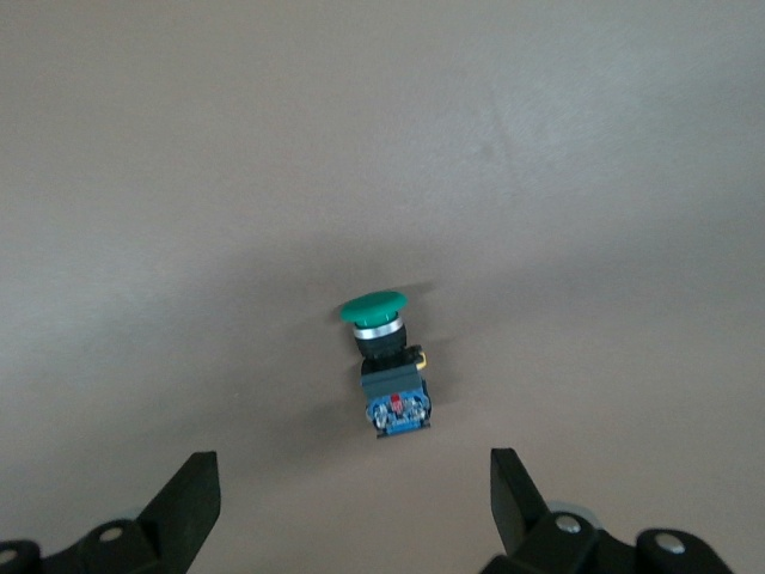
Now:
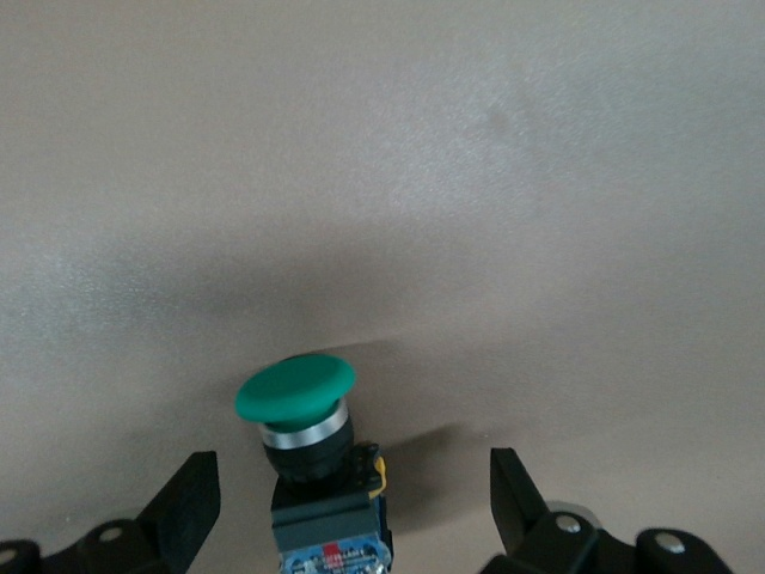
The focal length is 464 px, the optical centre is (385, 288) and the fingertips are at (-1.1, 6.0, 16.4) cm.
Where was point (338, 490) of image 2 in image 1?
[398, 363]
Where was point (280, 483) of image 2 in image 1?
[365, 360]
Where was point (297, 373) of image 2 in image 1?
[373, 298]
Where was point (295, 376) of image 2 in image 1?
[371, 301]
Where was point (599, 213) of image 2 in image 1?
[552, 202]
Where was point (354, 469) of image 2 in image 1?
[407, 355]
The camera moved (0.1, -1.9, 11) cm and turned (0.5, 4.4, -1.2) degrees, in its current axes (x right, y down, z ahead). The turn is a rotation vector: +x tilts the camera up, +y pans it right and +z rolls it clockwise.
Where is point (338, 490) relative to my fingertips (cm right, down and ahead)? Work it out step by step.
Same point in image 1: (398, 363)
Lens distortion: small
Corrected for the turn = (398, 363) rotated by (-0.5, -4.4, 1.2) degrees = (361, 367)
Parallax in y = 367 - 490 = -123 px
Pixels from centre = 367 - 288 = 79 px
Depth = (focal length · move down - pixels from centre · move ahead) / parallax = (464 · (-1.9) - 79 · 11) / (-123) = (-881.6 - 869) / (-123) = -1750.6 / (-123) = 14.2 cm
Right of the camera = (x - centre x) · depth / focal length = (338 - 385) · 14.2 / 464 = -1.4 cm
Down from the camera = (y - centre y) · depth / focal length = (490 - 288) · 14.2 / 464 = 6.2 cm
From the fingertips = (right, down, depth) - fingertips = (-1.4, 6.2, 14.2) - (-1.1, 6.0, 16.4) = (-0.3, 0.2, -2.2) cm
Between the fingers? yes
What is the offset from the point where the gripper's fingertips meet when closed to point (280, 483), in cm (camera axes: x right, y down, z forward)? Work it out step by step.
Same point in image 1: (365, 360)
Lens distortion: small
Corrected for the turn = (365, 360) rotated by (-0.5, -4.4, 1.2) degrees = (327, 364)
Parallax in y = 364 - 483 = -119 px
Pixels from centre = 364 - 288 = 76 px
Depth = (focal length · move down - pixels from centre · move ahead) / parallax = (464 · (-1.9) - 76 · 11) / (-119) = (-881.6 - 836) / (-119) = -1717.6 / (-119) = 14.4 cm
Right of the camera = (x - centre x) · depth / focal length = (280 - 385) · 14.4 / 464 = -3.3 cm
Down from the camera = (y - centre y) · depth / focal length = (483 - 288) · 14.4 / 464 = 6.1 cm
From the fingertips = (right, down, depth) - fingertips = (-3.3, 6.1, 14.4) - (-1.1, 6.0, 16.4) = (-2.2, 0.1, -2.0) cm
Between the fingers? maybe
